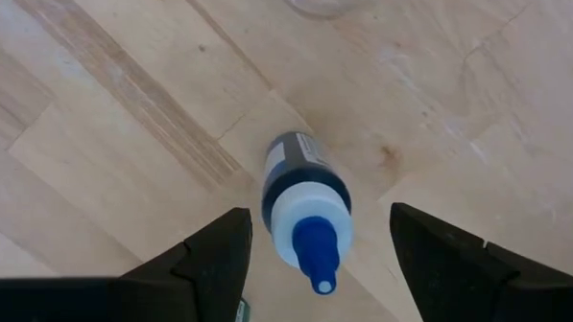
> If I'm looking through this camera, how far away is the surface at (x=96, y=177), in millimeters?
184 millimeters.
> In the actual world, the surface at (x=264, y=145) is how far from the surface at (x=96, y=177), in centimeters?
10.1 centimeters.
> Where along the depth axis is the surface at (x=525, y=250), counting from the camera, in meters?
0.209 meters.
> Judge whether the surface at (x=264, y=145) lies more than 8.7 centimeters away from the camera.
Yes.
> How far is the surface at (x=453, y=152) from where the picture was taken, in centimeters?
18.8 centimeters.
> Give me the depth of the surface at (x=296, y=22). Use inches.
6.5 inches.
